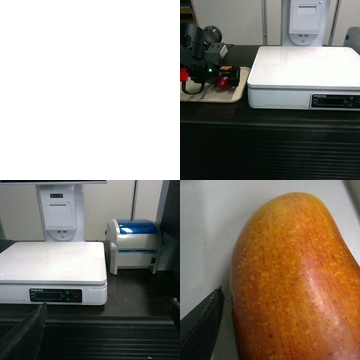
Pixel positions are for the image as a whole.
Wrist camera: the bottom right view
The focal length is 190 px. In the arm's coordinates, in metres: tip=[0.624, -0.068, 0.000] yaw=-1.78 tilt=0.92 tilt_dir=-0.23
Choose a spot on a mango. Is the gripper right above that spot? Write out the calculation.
Mango: pixel (311, 292)
Spot straight below the gripper: (298, 296)
Offset right in the picture ≈ 0.001 m
Offset up in the picture ≈ -0.005 m, after correcting for the viewing angle (in raw pixels, the point is above the landing spot)
Picture right, in the arm's axes = (cos(yaw), sin(yaw)) = (cos(-1.78), sin(-1.78)) = (-0.208, -0.978)
Picture up, in the arm's axes = (-sin(yaw), cos(yaw)) = (0.978, -0.208)
Move = offset right × picture right + offset up × picture up = 0.001 × (-0.208, -0.978) + (-0.005) × (0.978, -0.208) = (-0.005, 0.000) m
New position = tip + move = (0.624, -0.068) + (-0.005, 0.000) = (0.619, -0.068) m
Length of the move = √((-0.005)² + 0.000²) = 0.005 m
Lined up (within 0.02 m)? 0.005 < 0.02, so yes
